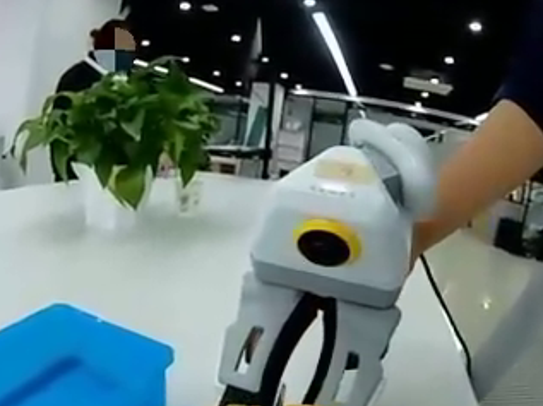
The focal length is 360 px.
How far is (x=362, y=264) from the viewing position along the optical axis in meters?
0.15

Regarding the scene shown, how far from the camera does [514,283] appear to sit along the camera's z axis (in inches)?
137.43

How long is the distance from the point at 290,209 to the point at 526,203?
5.91 m

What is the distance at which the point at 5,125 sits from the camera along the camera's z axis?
2.59 meters

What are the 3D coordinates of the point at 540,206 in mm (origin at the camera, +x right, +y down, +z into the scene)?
(4183, -77, 4503)

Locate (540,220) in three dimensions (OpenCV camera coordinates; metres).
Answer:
(4.172, 0.135, 4.481)

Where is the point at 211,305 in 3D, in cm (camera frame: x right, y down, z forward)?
(-7.1, 12.1, 41.1)

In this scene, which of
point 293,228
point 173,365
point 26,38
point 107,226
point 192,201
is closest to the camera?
point 293,228

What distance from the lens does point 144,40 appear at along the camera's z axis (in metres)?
4.88

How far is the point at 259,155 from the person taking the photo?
6.809ft

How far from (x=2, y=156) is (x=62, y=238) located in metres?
2.22

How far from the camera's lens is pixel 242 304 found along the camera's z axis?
18.3 centimetres

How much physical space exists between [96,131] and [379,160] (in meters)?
0.55

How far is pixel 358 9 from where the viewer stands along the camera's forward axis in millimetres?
3912

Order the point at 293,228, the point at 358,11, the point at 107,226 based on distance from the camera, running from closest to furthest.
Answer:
the point at 293,228
the point at 107,226
the point at 358,11

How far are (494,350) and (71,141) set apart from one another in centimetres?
69.6

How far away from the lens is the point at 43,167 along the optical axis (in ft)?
8.34

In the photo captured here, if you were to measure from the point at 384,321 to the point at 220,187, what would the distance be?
1.27 metres

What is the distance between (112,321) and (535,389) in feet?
1.40

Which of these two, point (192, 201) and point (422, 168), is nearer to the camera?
point (422, 168)

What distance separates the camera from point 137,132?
526mm

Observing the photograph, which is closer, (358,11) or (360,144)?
(360,144)

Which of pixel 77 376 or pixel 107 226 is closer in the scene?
pixel 77 376
